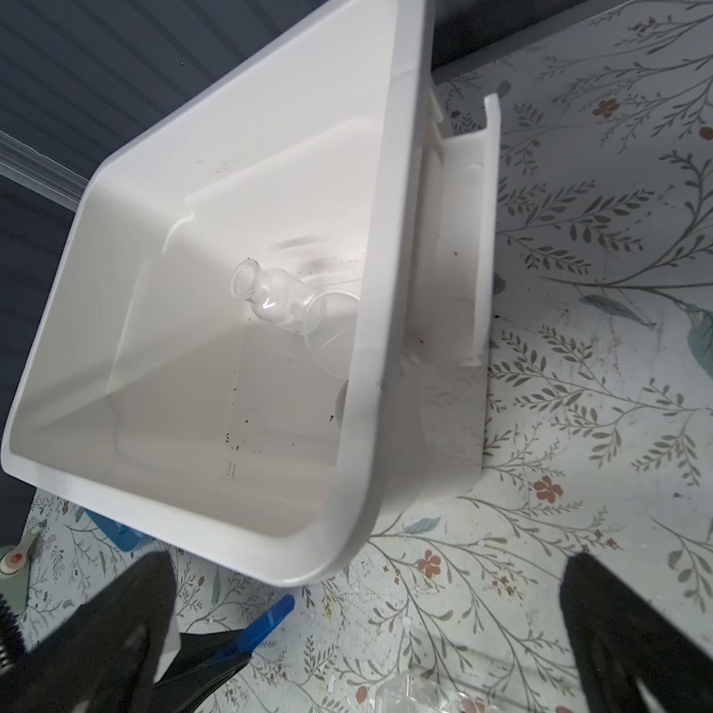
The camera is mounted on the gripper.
**Does the white bin located at 173,422 lie on the left-hand or right-hand side of the gripper?**
Left

**How far is the white bin located at 173,422 from where the picture was taken?**
About 37.6 cm

